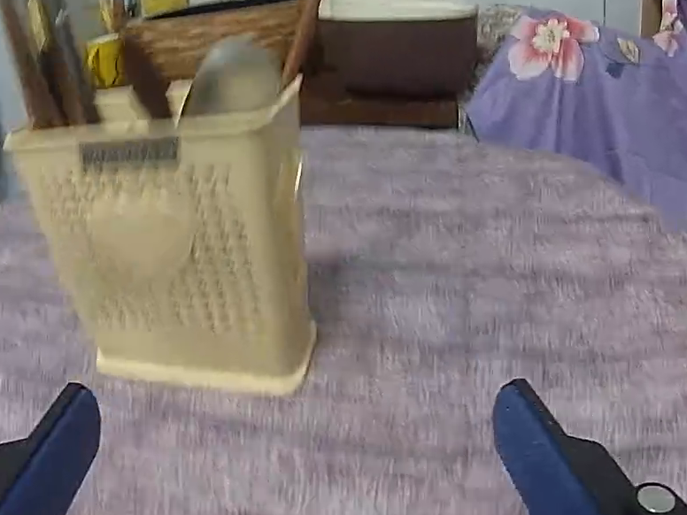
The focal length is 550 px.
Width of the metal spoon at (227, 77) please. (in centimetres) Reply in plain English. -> About 3.5 centimeters.
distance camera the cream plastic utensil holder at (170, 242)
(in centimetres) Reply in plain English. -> The depth is 24.9 centimeters.
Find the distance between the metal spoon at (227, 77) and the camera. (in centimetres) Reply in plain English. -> 21.0 centimeters from the camera.
